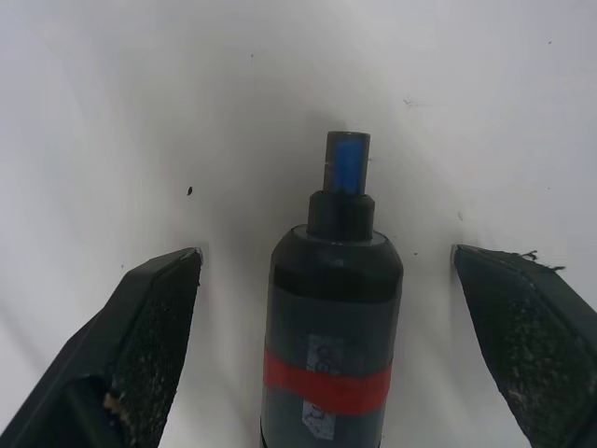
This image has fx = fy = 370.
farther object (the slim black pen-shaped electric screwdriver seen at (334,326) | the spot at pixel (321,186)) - The spot at pixel (321,186).
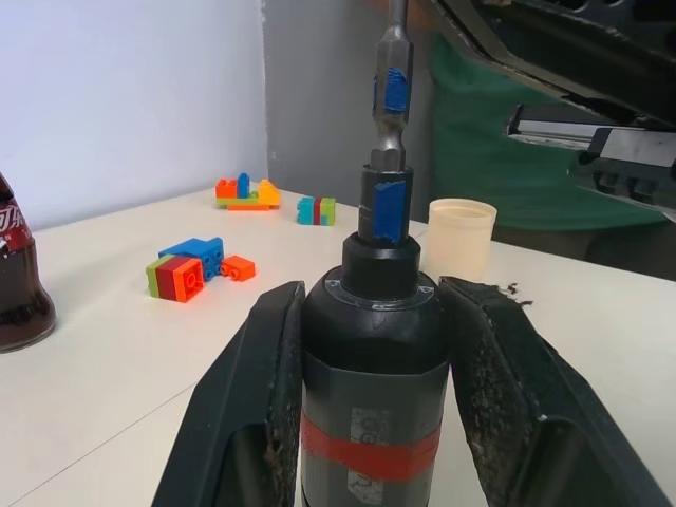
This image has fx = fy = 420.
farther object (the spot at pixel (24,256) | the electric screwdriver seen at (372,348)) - The spot at pixel (24,256).
